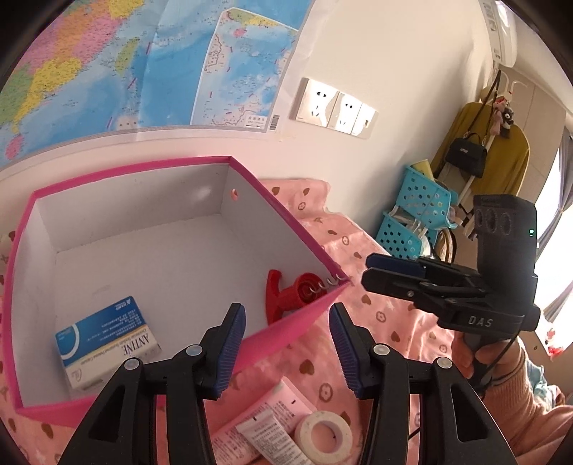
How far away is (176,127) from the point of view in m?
0.237

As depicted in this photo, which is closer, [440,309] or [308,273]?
[440,309]

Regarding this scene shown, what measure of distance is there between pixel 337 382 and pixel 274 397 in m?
0.079

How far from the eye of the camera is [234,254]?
0.303 meters

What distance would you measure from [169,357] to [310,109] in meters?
0.424

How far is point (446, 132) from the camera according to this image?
76.1cm

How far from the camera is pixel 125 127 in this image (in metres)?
0.187

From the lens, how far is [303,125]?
1.176 feet

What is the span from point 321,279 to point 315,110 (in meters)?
0.316

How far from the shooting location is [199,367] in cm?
7.1

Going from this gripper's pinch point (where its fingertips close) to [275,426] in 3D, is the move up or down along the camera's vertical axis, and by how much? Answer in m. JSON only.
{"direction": "down", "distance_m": 0.112}

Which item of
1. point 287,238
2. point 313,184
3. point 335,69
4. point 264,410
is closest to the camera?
point 264,410

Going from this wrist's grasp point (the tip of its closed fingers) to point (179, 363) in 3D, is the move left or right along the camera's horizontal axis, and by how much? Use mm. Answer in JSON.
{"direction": "left", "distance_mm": 40}

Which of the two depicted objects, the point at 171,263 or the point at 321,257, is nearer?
the point at 321,257

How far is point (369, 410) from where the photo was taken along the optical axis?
190 mm

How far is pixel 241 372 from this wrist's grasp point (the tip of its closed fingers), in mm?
120

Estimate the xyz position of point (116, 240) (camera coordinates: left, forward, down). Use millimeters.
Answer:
(241, 242, -15)

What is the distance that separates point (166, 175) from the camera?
0.800ft

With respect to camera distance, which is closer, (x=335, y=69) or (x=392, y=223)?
(x=335, y=69)

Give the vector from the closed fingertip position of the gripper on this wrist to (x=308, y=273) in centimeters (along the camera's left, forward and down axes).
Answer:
(-2.1, 8.0, -1.4)

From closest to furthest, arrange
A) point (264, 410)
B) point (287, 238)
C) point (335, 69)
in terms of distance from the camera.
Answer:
point (264, 410) < point (287, 238) < point (335, 69)

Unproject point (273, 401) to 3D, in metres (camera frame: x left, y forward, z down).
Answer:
(0.013, 0.172, 0.140)

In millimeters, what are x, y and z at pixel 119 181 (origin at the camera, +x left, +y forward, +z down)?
(206, 201, -86)

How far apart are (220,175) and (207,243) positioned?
0.332 ft

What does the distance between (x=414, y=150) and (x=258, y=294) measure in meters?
0.798

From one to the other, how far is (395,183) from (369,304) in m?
0.637

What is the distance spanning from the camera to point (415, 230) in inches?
29.83
